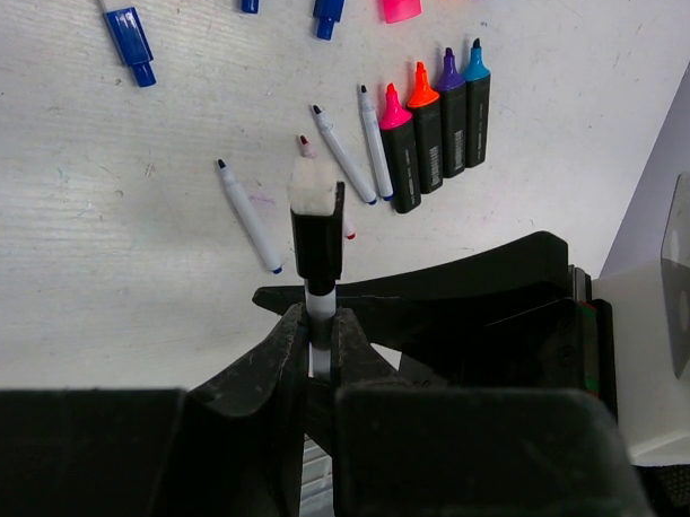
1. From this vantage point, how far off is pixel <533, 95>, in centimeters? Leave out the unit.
41.1
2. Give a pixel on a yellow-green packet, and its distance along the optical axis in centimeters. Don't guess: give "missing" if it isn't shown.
missing
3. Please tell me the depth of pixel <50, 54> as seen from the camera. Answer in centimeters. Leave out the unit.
19.6
